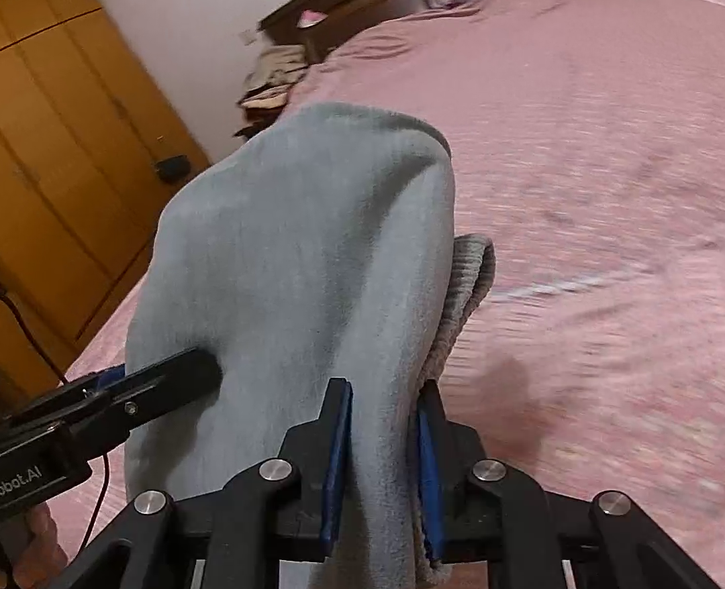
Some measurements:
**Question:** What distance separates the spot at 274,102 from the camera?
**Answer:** 182.4 cm

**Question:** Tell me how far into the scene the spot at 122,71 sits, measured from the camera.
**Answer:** 203.6 cm

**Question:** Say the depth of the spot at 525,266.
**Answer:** 26.8 cm

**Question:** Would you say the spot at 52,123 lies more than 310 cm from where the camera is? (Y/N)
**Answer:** N

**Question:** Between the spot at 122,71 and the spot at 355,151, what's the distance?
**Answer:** 278.7 cm

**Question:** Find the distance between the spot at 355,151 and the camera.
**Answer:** 15.4 cm

